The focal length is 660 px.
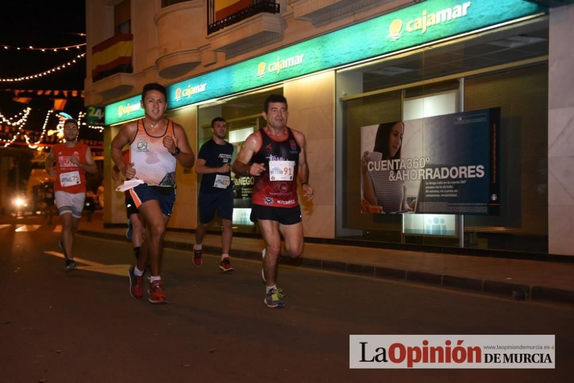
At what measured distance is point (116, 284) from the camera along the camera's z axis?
26.9ft

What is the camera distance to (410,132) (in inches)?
487

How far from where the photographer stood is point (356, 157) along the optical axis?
13.8m

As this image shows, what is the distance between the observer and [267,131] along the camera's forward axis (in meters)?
6.74

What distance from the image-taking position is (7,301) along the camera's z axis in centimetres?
695

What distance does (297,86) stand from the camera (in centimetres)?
1512

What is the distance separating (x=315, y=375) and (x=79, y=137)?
1802 inches

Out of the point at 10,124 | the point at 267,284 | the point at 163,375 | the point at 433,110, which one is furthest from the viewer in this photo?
the point at 10,124

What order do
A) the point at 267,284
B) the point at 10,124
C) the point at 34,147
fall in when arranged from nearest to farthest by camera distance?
the point at 267,284 → the point at 10,124 → the point at 34,147

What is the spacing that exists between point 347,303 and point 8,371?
140 inches

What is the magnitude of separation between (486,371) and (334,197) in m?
9.97

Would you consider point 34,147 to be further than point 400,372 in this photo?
Yes

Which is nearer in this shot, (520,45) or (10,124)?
(520,45)

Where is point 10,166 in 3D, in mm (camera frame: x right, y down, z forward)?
(-28576, -2582, 68688)

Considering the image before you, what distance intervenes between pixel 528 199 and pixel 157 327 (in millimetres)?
6951

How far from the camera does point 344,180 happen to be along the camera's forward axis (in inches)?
557

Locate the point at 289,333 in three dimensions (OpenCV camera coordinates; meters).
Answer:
(0.02, 1.14, 5.32)

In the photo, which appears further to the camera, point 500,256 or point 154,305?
point 500,256

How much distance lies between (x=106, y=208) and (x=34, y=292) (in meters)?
17.8

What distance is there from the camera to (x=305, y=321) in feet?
19.0

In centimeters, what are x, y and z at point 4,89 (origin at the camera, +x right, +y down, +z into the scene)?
(-1214, -440, 2853)

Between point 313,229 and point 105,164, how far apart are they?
13.8 meters

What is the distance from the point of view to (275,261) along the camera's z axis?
6.60m
